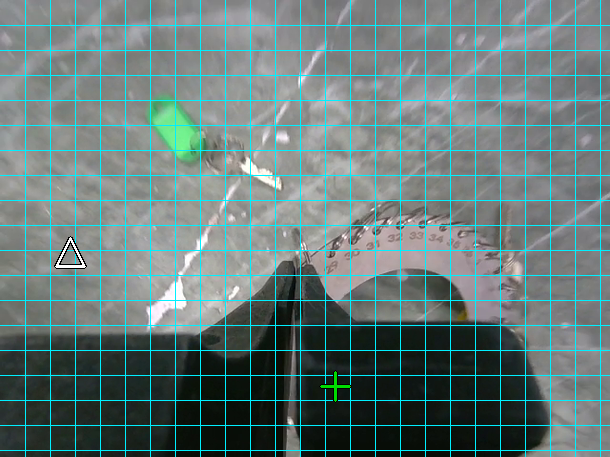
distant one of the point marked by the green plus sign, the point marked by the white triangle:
The point marked by the white triangle
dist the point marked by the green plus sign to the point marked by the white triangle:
276 millimeters
